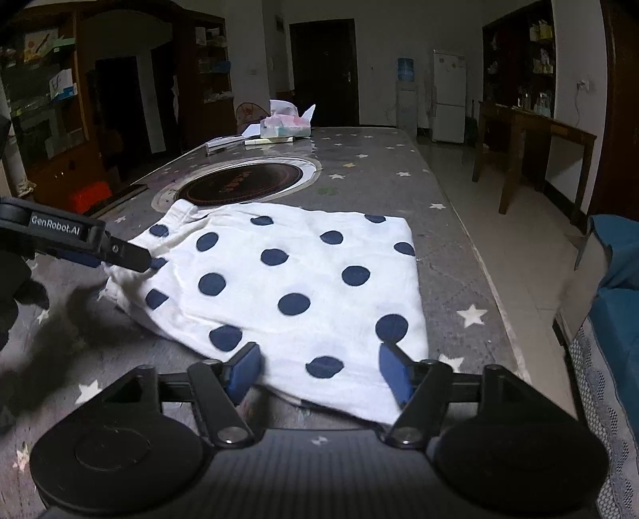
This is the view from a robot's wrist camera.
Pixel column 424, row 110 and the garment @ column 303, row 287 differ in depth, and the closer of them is the garment @ column 303, row 287.
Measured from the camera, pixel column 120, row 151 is 135.1 in away.
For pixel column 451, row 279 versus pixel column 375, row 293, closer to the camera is pixel column 375, row 293.
